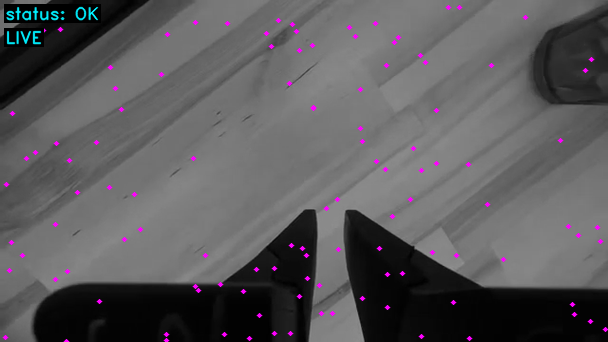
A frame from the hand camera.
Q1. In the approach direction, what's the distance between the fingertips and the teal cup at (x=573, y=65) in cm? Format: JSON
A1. {"answer_cm": 12}

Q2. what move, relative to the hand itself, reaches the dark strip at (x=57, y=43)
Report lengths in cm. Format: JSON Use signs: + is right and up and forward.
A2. {"right_cm": -15, "up_cm": 7, "forward_cm": 9}

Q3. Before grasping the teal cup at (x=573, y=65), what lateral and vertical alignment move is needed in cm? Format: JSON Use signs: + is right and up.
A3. {"right_cm": 17, "up_cm": 5}

